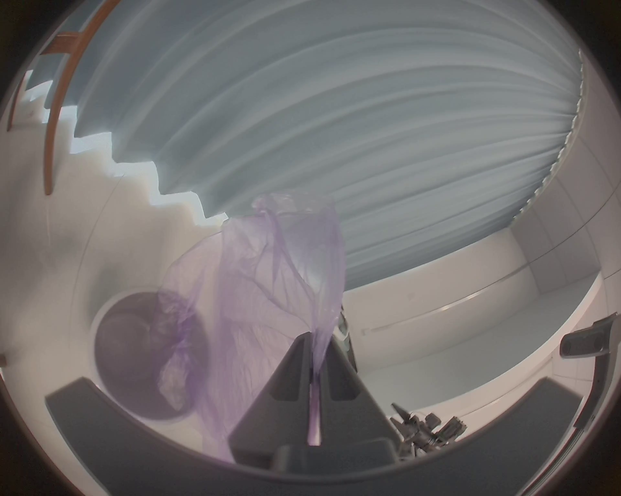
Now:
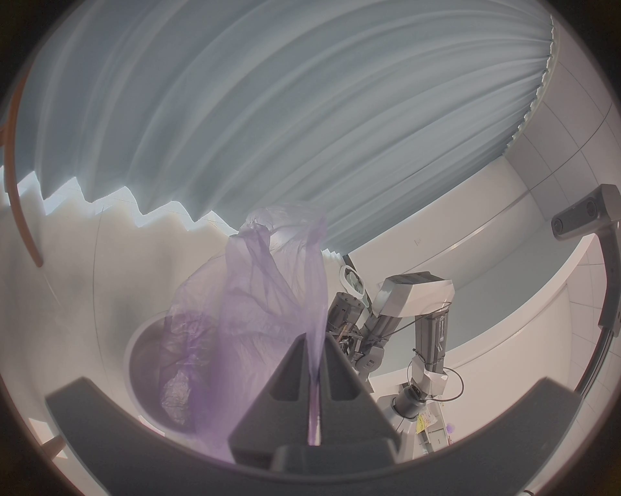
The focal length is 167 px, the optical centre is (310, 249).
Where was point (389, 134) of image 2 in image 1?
[405, 188]
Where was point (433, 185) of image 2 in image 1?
[436, 244]
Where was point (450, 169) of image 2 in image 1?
[455, 232]
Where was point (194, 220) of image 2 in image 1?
[206, 216]
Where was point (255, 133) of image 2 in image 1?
[287, 155]
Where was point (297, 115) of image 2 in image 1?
[328, 150]
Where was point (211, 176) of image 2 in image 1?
[235, 181]
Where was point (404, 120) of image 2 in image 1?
[421, 178]
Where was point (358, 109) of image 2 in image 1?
[383, 159]
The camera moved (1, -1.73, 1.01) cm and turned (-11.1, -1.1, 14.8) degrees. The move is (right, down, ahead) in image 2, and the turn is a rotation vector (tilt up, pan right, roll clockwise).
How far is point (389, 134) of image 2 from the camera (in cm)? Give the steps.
Same point in image 1: (405, 188)
Lens distortion: too large to triangulate
Estimated depth ≈ 57.9 cm
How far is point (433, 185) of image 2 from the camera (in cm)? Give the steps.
Same point in image 1: (436, 244)
Lens distortion: too large to triangulate
Estimated depth ≈ 118.9 cm
